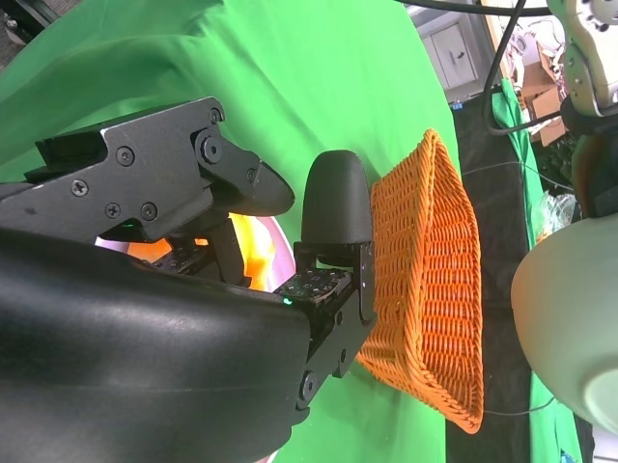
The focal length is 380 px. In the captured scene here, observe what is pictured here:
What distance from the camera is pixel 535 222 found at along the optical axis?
3.226 ft

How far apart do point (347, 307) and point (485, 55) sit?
2211 mm

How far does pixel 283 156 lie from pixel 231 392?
259 millimetres

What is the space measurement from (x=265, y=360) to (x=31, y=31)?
914mm

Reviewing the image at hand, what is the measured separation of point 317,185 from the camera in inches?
6.37

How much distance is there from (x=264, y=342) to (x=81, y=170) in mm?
56

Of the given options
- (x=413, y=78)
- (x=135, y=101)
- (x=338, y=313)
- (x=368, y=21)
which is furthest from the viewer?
(x=413, y=78)

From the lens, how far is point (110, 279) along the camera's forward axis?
67 mm

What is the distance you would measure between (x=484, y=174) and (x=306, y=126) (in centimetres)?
88.2

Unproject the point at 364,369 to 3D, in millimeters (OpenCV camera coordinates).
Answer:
(51, 136, 366)

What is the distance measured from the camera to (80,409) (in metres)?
0.060

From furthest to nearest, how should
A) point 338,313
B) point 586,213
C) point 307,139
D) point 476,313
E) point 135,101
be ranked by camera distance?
1. point 476,313
2. point 307,139
3. point 586,213
4. point 135,101
5. point 338,313

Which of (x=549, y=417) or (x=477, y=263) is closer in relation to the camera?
(x=477, y=263)

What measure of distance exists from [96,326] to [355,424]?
0.327 metres

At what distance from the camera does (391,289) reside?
31.8cm

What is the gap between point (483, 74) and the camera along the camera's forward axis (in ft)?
6.576

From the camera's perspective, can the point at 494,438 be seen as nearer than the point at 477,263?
No

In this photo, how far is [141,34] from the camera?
255 mm

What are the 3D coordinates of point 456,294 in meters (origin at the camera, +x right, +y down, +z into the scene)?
(0.176, 0.078, 0.459)

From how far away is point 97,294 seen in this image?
0.063 metres

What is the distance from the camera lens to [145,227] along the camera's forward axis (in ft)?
0.310

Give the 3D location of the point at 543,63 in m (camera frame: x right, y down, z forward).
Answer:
(1.205, -0.876, 1.941)

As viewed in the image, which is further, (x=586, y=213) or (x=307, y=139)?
(x=307, y=139)
